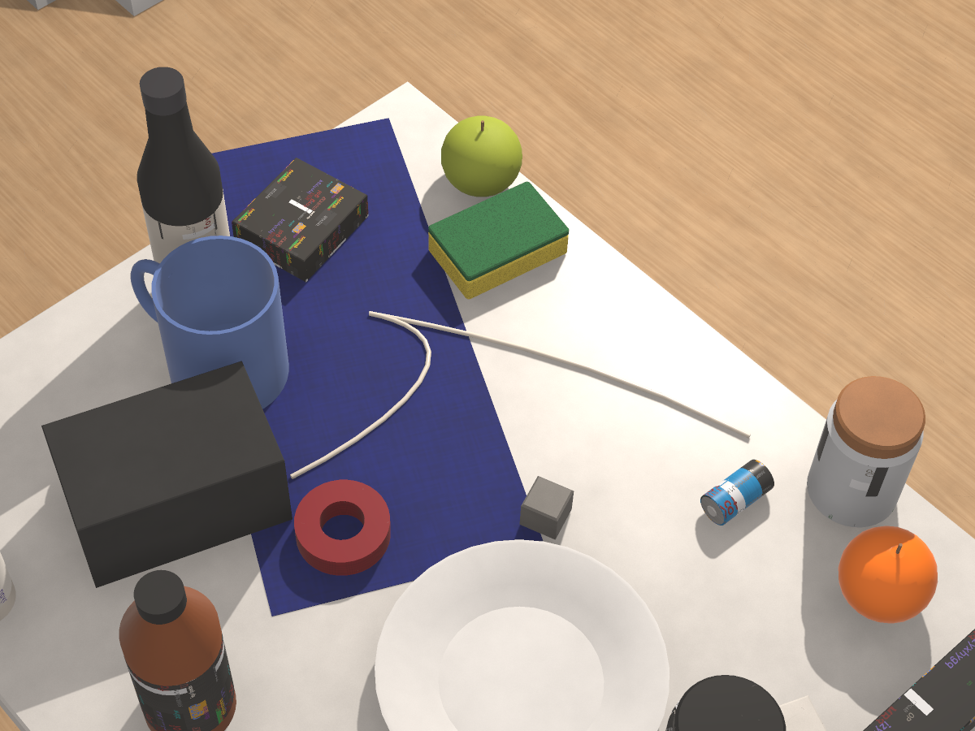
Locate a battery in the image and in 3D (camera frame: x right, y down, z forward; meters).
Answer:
[737, 492], at (0.180, 0.091, 1.230)

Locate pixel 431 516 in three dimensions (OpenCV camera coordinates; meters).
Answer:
(-0.041, 0.109, 1.241)

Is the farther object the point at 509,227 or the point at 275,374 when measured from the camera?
the point at 509,227

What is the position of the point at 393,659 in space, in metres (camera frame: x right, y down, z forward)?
(-0.063, 0.198, 1.154)

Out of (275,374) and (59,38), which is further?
(59,38)

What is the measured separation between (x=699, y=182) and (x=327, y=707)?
4.260 feet

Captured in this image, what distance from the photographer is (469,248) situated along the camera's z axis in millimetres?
1350

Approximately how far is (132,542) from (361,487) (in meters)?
0.167

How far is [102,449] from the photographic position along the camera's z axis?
3.849ft

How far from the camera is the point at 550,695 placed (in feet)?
3.796

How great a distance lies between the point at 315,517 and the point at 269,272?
0.602ft

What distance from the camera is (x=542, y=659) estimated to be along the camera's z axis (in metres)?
1.172

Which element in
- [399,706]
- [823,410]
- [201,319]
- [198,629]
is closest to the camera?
[198,629]

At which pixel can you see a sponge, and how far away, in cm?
(497, 240), 135.6 cm

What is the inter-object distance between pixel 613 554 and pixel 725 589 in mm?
83

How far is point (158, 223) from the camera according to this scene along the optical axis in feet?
4.099

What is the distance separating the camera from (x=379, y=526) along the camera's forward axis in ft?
3.979

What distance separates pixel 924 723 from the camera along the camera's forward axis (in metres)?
1.119

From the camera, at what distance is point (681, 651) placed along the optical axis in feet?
3.881
